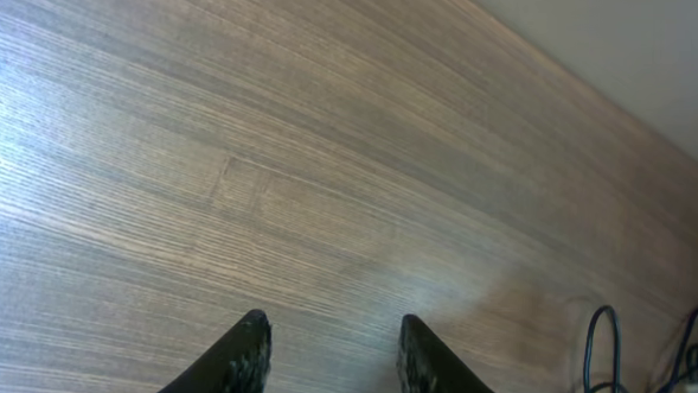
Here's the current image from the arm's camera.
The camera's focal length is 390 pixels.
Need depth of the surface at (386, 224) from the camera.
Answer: 37.5 cm, roughly.
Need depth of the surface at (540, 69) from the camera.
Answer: 48.7 cm, roughly.
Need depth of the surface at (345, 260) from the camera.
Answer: 35.3 cm, roughly.
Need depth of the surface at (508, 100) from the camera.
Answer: 45.9 cm, roughly.
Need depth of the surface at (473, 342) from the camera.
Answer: 40.7 cm, roughly.
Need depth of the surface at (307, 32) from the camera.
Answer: 35.7 cm, roughly.
